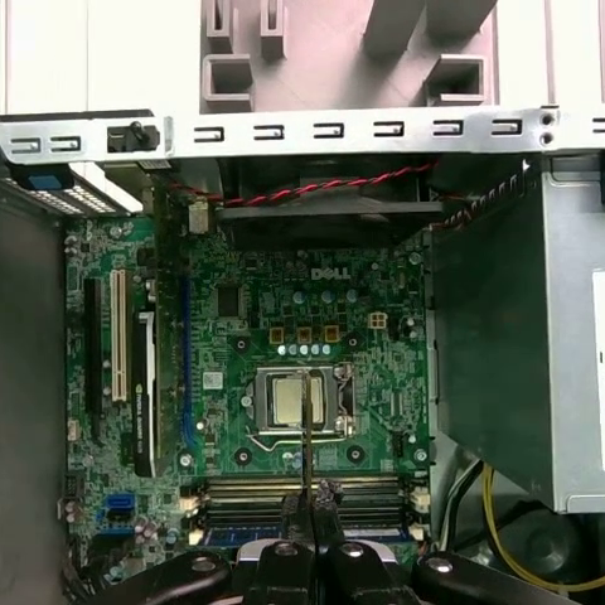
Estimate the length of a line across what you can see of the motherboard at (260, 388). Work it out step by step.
Real size ≈ 24.4 cm
Edges: (67, 388), (426, 388)
Apparent size = 426 − 67 = 359 px
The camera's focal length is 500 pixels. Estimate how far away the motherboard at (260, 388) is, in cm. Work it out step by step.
Depth = focal length × real size ÷ apparent size = 500 × 24.4 ÷ 359 = 34.0 cm
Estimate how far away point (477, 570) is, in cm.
10.3
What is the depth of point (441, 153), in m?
0.19
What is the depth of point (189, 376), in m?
0.33
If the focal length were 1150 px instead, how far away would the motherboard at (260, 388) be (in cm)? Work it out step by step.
Depth = focal length × real size ÷ apparent size = 1150 × 24.4 ÷ 359 = 78.2 cm
